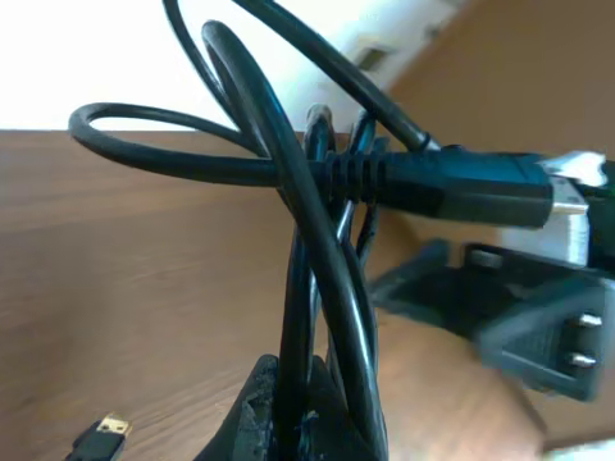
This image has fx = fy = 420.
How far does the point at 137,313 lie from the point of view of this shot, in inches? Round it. ~19 in
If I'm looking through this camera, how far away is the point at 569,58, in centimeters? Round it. ~76 cm
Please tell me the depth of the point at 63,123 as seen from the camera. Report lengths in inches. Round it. ~22 in
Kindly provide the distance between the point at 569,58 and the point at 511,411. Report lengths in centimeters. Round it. ~68 cm
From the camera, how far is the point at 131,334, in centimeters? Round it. ~46 cm
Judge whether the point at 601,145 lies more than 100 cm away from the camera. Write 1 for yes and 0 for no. 0
